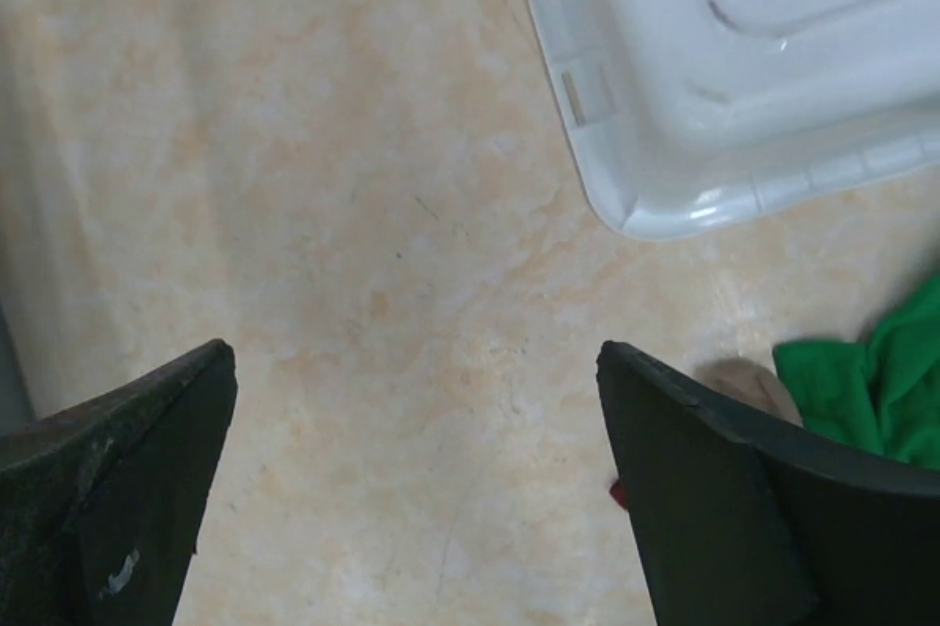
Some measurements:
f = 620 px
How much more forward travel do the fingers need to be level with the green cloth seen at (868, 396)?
The green cloth seen at (868, 396): 3.2 in.
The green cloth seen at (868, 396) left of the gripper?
No
